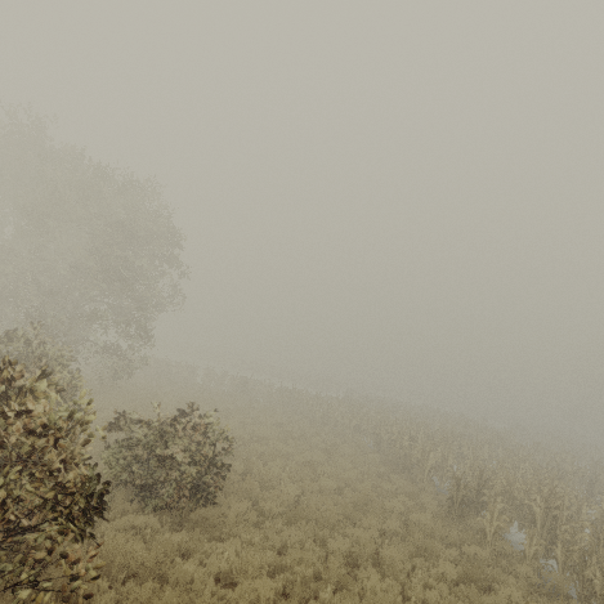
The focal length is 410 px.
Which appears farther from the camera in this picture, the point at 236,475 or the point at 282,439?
the point at 282,439

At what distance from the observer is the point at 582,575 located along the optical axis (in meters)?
9.80

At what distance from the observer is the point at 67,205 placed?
2123 cm

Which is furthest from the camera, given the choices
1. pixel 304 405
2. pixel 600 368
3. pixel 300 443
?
pixel 600 368

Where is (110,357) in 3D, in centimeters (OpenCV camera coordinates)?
(-1017, 294, 2245)

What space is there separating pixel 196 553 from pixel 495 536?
8.06m

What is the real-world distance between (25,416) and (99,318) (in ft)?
58.5

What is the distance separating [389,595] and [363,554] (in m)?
1.67

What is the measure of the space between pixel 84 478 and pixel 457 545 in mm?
9991

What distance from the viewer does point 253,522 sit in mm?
10841

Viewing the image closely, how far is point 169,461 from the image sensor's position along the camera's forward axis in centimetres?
1019

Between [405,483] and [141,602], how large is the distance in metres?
11.4

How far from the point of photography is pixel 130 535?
28.0ft

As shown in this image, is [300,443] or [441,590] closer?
[441,590]

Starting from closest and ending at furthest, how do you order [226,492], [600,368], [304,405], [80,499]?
[80,499] → [226,492] → [304,405] → [600,368]

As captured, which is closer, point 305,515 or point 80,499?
point 80,499

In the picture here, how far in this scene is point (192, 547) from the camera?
866 centimetres

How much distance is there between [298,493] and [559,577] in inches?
272

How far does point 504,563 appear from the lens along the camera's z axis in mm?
10700
